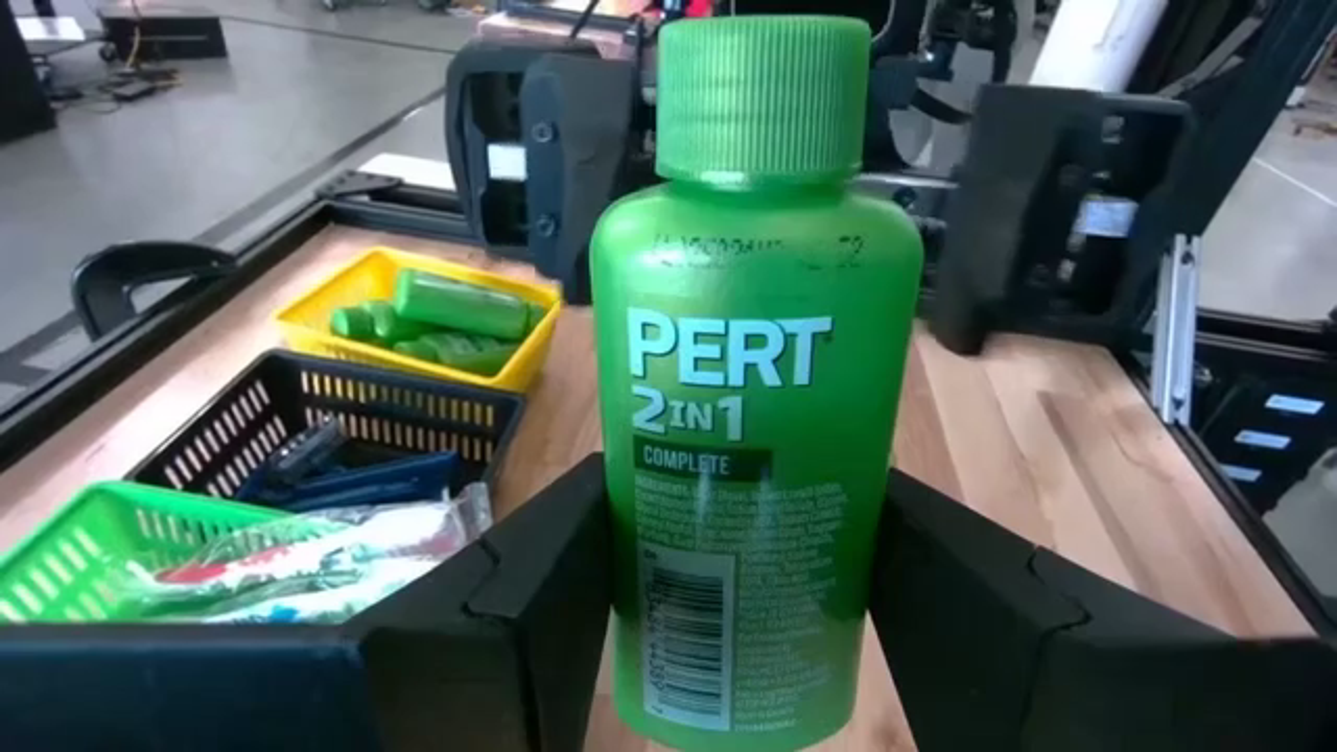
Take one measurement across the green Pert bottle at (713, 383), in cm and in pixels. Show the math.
Real size ≈ 3.6 cm
Opposite edges: (600, 383), (899, 383)
Apparent size = 899 - 600 = 299 px
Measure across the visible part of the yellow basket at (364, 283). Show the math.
Real size ≈ 15.7 cm
Opposite edges: (306, 293), (550, 339)
Apparent size = √((550 - 306)² + (339 - 293)²) = 248 px
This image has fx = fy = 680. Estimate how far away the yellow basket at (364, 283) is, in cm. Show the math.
Depth = focal length · real size / apparent size = 680 · 15.7 / 248 = 43.0 cm
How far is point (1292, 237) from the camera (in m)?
3.056
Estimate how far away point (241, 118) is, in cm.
334.7
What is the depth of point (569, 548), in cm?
7.6
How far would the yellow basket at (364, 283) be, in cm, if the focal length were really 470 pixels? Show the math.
Depth = focal length · real size / apparent size = 470 · 15.7 / 248 = 29.8 cm
